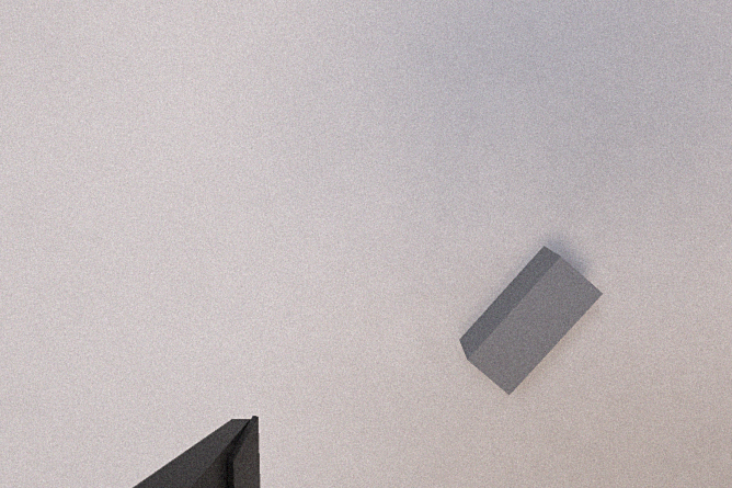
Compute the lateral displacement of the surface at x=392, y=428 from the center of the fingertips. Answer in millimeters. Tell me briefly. From here, 29 millimetres to the left.
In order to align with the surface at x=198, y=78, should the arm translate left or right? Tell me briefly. Pretty sure it's left.
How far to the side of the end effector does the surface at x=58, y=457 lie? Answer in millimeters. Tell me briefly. About 174 millimetres to the left, I think.
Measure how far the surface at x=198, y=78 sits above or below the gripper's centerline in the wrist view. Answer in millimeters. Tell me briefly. Jog 77 millimetres up.
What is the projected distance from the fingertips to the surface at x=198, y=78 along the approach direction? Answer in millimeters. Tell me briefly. Estimated 177 millimetres.
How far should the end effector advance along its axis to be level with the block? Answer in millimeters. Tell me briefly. It's 153 millimetres.
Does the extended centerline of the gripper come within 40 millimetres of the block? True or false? True
